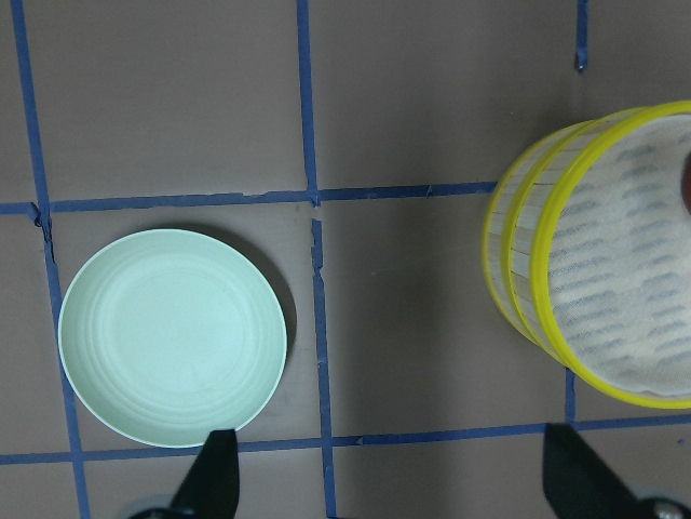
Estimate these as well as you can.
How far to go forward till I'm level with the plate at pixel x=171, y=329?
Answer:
0.303 m
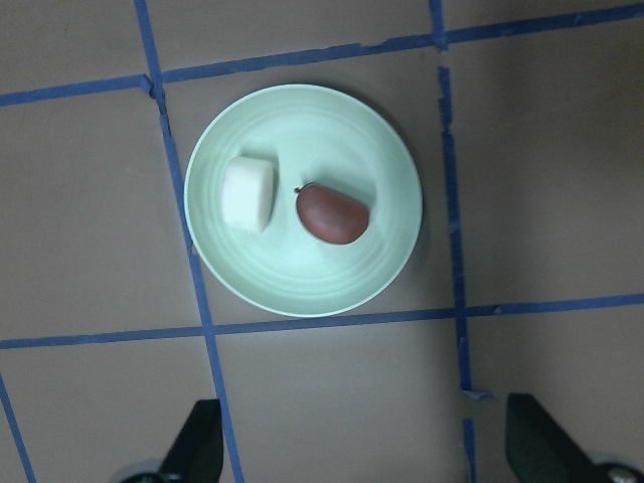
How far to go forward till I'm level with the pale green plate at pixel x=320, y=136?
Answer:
0.204 m
